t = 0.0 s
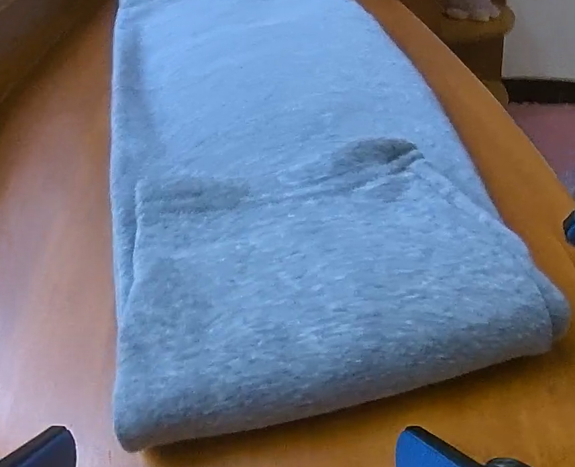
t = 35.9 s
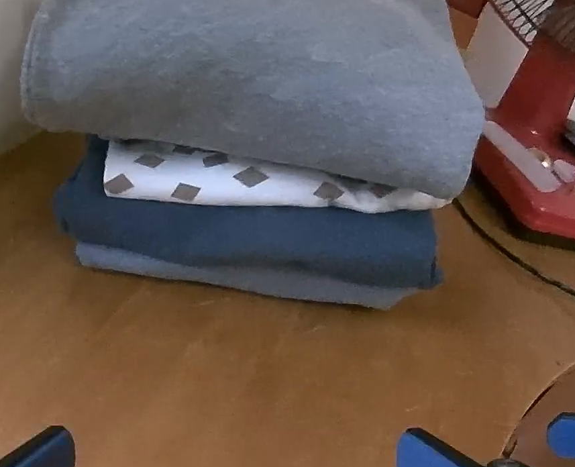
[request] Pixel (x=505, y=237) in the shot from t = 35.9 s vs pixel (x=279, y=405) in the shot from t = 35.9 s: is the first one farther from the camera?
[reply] yes
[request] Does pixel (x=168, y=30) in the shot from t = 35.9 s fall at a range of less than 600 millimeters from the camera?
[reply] yes
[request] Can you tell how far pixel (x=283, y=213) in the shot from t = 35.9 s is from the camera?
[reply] 305 millimeters
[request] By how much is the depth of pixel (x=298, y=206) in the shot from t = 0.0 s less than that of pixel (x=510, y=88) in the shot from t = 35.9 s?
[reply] 411 millimeters
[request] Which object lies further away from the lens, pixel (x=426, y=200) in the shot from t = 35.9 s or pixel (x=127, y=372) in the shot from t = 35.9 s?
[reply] pixel (x=426, y=200) in the shot from t = 35.9 s
